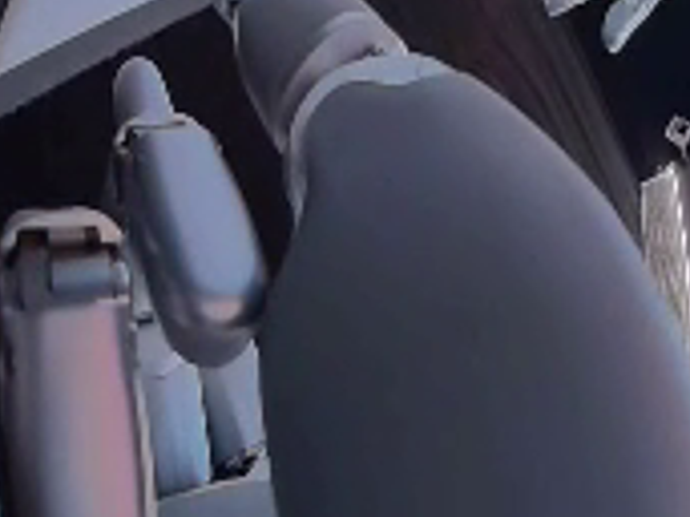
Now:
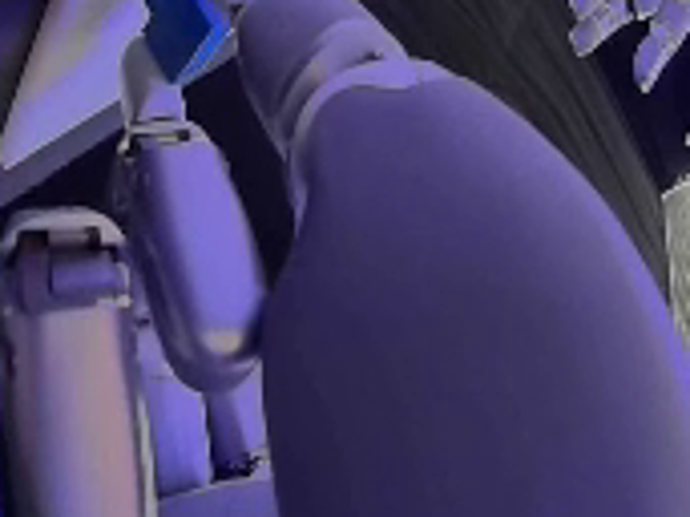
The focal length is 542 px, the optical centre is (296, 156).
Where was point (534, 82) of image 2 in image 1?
[514, 56]
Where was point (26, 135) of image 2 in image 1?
[18, 42]
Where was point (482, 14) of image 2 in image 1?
out of view
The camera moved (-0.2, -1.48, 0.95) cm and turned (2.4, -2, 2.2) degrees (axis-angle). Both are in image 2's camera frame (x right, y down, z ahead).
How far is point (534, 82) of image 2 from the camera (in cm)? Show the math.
Same point in image 1: (514, 56)
Lens distortion: too large to triangulate
Estimated depth ≈ 176.0 cm
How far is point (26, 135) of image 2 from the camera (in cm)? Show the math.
Same point in image 1: (18, 42)
Lens distortion: too large to triangulate
Estimated depth ≈ 15.9 cm
